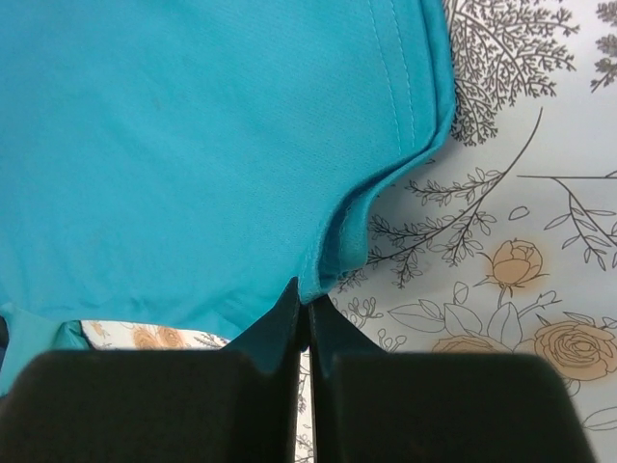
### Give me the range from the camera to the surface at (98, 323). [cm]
35.3 cm.

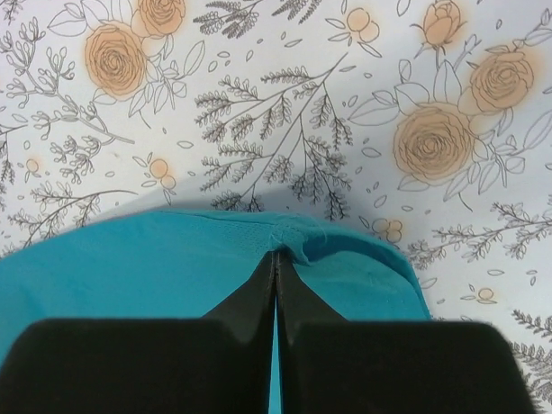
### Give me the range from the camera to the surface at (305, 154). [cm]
19.7 cm.

